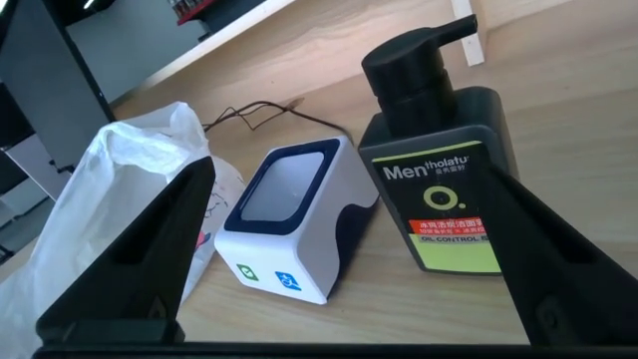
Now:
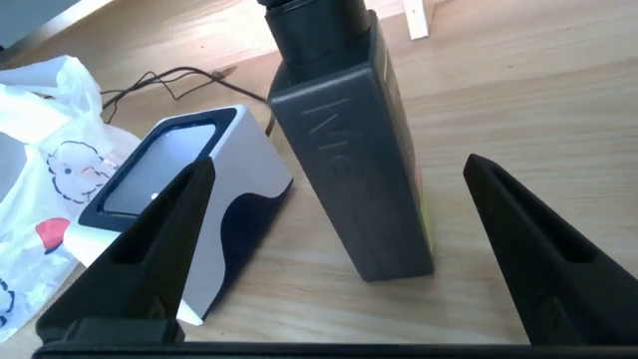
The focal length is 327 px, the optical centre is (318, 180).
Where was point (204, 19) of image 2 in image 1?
[276, 59]
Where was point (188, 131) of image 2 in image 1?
[297, 157]
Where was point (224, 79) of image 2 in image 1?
[294, 109]
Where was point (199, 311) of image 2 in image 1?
[325, 294]
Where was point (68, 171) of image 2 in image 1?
hidden
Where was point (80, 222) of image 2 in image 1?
[226, 229]
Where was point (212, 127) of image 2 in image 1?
[320, 154]
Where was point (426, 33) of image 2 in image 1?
[482, 60]
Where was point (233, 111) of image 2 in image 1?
[336, 141]
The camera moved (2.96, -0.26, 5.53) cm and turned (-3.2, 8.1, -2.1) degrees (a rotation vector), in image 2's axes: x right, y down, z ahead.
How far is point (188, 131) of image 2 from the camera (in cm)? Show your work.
Match in image 1: (297, 157)
Lens distortion: small
Without the rotation = (297, 157) rotated by (3.2, -8.1, 2.1) degrees = (251, 136)
Disparity in x = 251 - 188 = 63 px
Pixels from centre = 251 - 318 = -67 px
Depth = (focal length * move right - pixels from centre * move ahead) / disparity = (327 * 2.96 - (-67) * 5.53) / 63 = (967.92 - (-370.51)) / 63 = 1338.43 / 63 = 21.2 cm
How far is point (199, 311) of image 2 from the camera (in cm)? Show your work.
Match in image 1: (325, 294)
Lens distortion: small
Without the rotation = (325, 294) rotated by (3.2, -8.1, 2.1) degrees = (275, 274)
Disparity in x = 275 - 199 = 76 px
Pixels from centre = 275 - 318 = -43 px
Depth = (focal length * move right - pixels from centre * move ahead) / disparity = (327 * 2.96 - (-43) * 5.53) / 76 = (967.92 - (-237.79)) / 76 = 1205.71 / 76 = 15.9 cm
